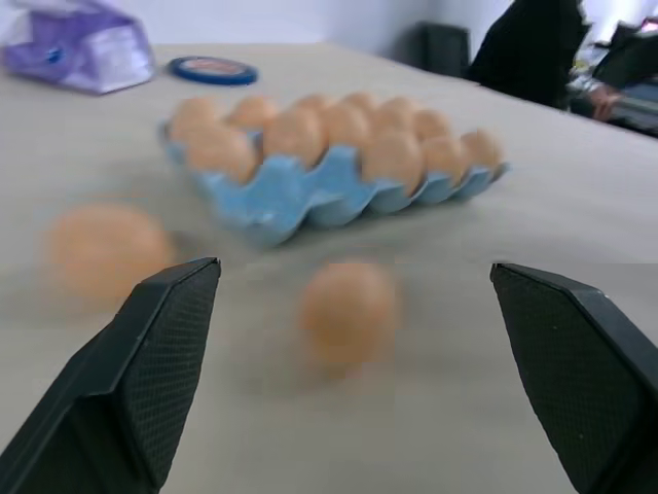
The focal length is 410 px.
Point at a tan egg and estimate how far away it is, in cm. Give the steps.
Pixel: (394, 156)
Opposite edges: (365, 149), (424, 169)
Apparent size = sqrt((424 - 365)^2 + (169 - 149)^2) = 62 px
Actual size: about 4.2 cm
Depth = focal length * actual size / apparent size = 410 * 4.2 / 62 = 27.8 cm
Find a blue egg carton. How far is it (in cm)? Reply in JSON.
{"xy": [286, 196], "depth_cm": 23.2}
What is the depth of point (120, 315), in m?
0.070
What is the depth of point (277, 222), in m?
0.223
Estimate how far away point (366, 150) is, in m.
0.273
